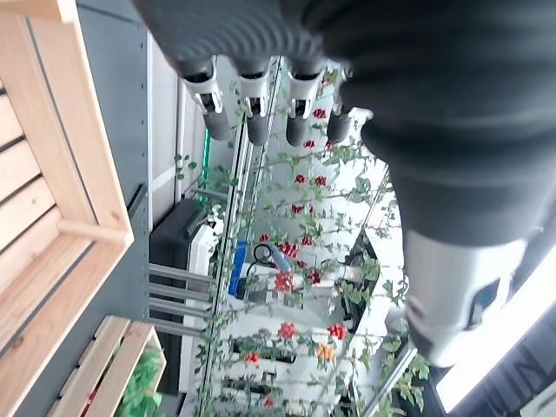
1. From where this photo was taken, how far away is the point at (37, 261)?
14.4 inches.
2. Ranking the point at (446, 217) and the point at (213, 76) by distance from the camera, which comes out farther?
The point at (213, 76).
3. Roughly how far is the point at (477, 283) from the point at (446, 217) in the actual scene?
1.0 inches.
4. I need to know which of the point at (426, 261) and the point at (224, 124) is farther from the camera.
The point at (224, 124).
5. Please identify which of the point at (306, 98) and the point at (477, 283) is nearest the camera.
The point at (477, 283).
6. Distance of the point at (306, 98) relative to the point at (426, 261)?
4.5 inches.
